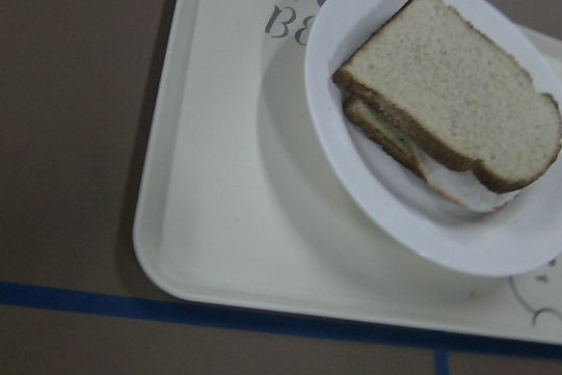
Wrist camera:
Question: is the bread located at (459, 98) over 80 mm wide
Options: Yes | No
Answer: Yes

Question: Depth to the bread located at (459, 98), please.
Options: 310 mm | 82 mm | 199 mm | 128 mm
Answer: 310 mm

